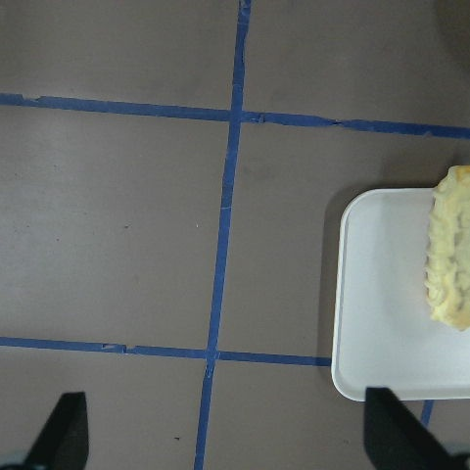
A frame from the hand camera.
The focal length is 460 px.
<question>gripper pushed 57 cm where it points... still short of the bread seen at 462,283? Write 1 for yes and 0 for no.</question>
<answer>0</answer>
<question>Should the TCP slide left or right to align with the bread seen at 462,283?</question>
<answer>With respect to the fingers, the bread seen at 462,283 is located on the right.</answer>
